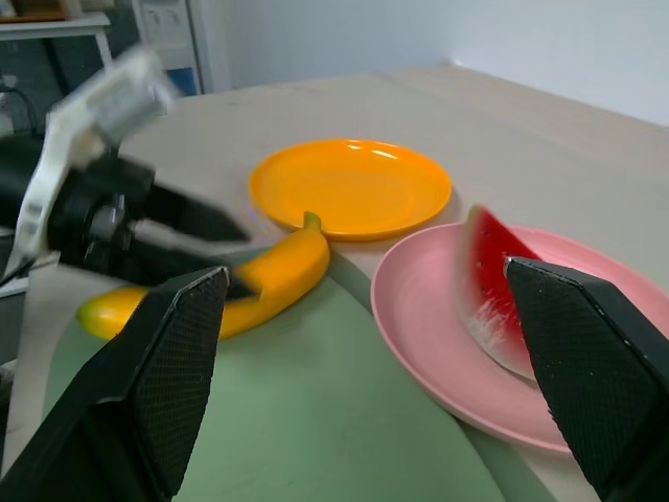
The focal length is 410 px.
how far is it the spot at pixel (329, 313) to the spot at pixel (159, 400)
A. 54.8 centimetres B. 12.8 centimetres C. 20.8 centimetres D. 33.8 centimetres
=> C
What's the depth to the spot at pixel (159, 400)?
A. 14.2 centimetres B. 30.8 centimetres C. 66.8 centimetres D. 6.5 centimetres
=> D
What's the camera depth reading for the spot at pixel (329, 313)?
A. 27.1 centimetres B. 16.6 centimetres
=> A
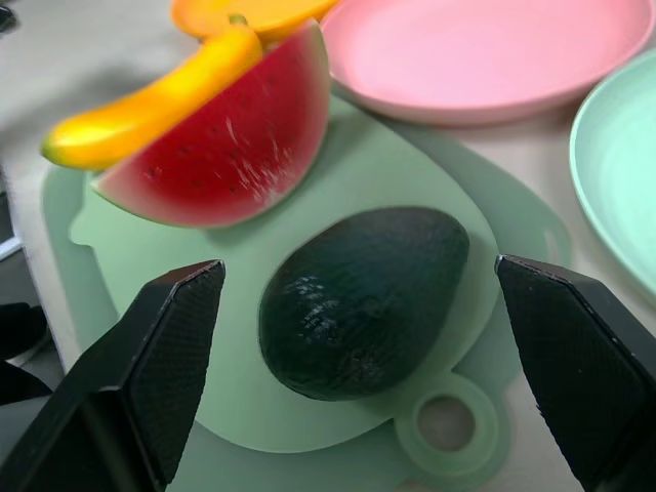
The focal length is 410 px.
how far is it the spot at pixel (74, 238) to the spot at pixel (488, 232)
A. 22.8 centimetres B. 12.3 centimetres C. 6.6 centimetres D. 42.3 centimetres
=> A
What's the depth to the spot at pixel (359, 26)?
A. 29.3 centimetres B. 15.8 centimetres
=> A
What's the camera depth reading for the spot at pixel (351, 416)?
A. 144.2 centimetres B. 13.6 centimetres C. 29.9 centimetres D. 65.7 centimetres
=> B
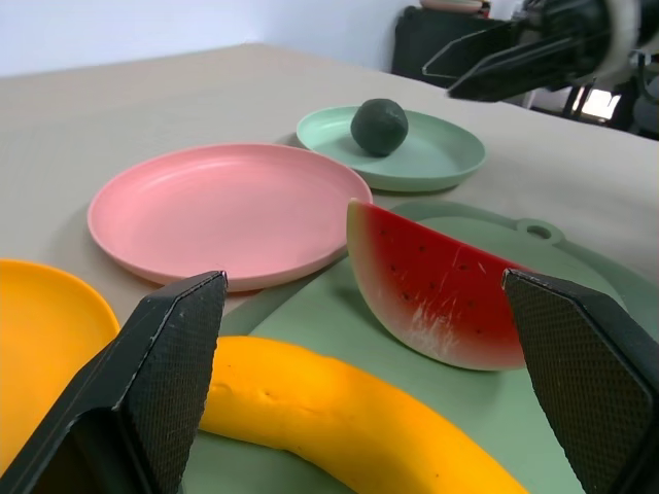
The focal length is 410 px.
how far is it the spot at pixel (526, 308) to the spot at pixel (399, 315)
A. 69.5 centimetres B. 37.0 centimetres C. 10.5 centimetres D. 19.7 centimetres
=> C
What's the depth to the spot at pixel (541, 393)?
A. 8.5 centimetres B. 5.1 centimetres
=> A
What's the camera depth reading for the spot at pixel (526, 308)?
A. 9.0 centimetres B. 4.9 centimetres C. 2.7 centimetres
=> A
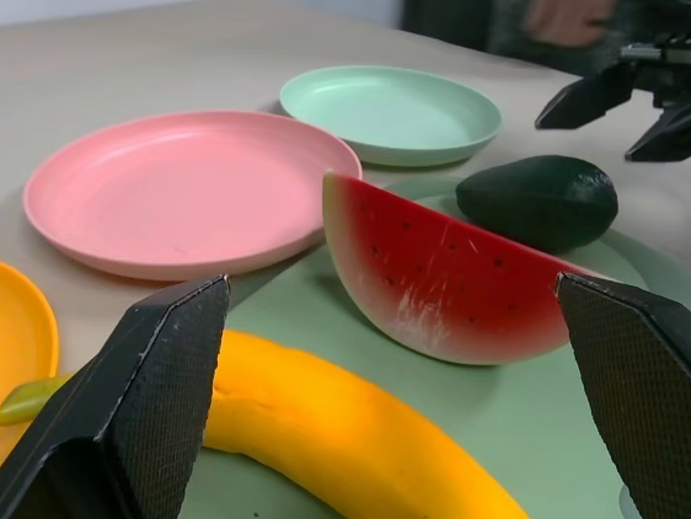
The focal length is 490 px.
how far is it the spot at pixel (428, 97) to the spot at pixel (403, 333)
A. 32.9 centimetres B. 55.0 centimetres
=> A
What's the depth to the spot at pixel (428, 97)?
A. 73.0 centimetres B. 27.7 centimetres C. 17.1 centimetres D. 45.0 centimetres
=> D
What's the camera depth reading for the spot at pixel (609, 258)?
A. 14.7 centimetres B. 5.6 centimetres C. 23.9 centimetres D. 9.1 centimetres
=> C
